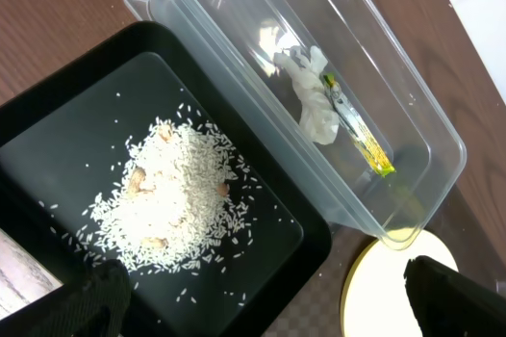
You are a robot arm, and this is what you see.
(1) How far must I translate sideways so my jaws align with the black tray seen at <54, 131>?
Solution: 7 inches left.
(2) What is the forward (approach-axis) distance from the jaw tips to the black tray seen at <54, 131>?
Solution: About 7 inches, forward only.
